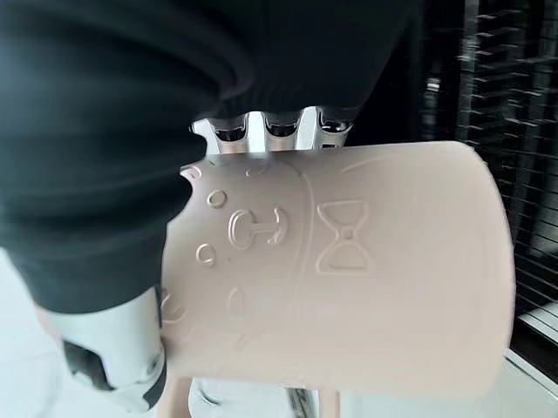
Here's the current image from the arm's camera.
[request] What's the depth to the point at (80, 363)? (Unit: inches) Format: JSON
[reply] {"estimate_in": 2.7}
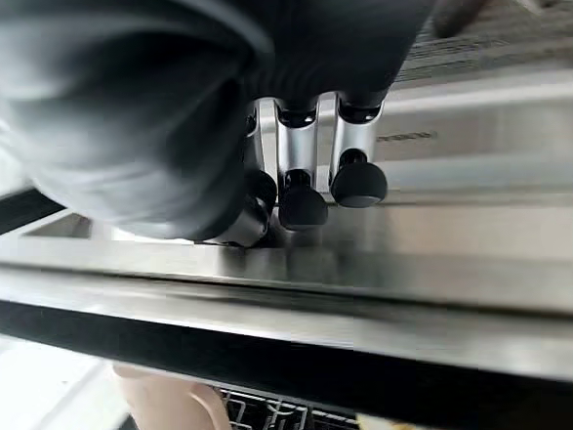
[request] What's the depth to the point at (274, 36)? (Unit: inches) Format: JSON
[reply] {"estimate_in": 2.7}
